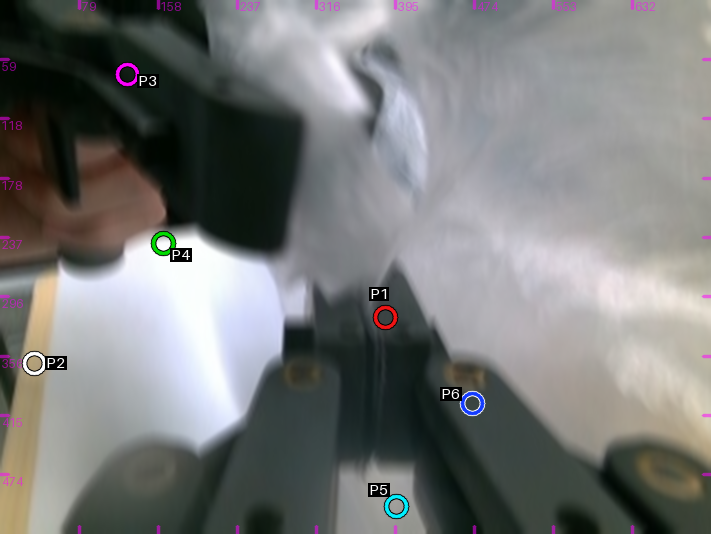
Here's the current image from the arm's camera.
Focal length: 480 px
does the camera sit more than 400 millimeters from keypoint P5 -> No
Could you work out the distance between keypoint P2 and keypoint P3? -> Roughly 338 millimeters
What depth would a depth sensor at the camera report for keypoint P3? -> Roughly 88 millimeters
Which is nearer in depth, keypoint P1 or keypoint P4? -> Keypoint P1
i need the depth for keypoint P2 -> Roughly 340 millimeters
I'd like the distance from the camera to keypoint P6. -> Roughly 65 millimeters
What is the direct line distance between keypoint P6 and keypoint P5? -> Roughly 235 millimeters
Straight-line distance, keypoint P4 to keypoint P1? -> Roughly 434 millimeters
